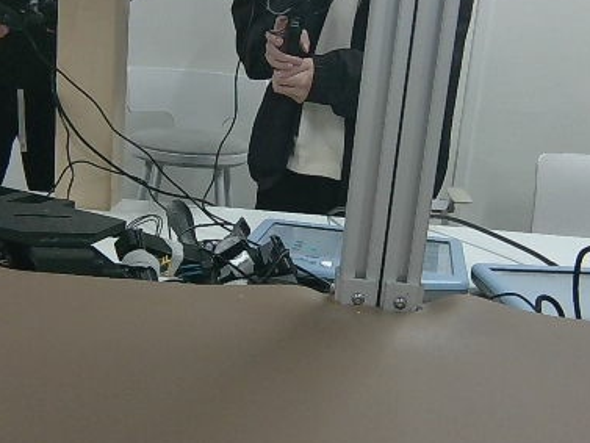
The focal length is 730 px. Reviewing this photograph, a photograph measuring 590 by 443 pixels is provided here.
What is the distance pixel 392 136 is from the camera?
543 mm

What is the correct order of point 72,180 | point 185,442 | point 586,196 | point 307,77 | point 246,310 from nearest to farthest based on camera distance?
point 185,442
point 246,310
point 72,180
point 307,77
point 586,196

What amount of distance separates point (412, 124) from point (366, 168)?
4.7 cm

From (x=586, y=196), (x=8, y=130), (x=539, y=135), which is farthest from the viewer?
(x=539, y=135)

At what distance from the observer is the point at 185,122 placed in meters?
2.417

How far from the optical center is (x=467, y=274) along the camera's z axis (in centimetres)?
91.9

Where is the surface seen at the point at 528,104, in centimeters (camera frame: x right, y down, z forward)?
(79.0, -39.9, 248.0)

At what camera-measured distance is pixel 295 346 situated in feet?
1.644

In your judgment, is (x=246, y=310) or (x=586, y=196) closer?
(x=246, y=310)

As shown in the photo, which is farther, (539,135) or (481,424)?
(539,135)

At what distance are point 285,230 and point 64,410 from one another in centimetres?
69.3

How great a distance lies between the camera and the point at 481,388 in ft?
1.539

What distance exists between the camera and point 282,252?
2.778ft

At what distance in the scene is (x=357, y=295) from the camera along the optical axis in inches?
22.57

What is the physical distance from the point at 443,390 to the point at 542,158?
5.758 feet

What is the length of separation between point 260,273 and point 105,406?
0.433 meters

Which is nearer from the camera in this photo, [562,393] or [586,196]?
[562,393]

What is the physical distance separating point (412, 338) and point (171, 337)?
17.3 cm

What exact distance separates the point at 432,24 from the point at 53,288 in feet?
1.146

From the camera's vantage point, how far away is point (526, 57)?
8.003 feet

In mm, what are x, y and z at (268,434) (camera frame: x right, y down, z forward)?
(-14, 113, 392)

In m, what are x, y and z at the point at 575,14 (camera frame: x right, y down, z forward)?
(0.924, -0.683, 2.407)

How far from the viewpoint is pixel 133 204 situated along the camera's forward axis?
1.219 meters
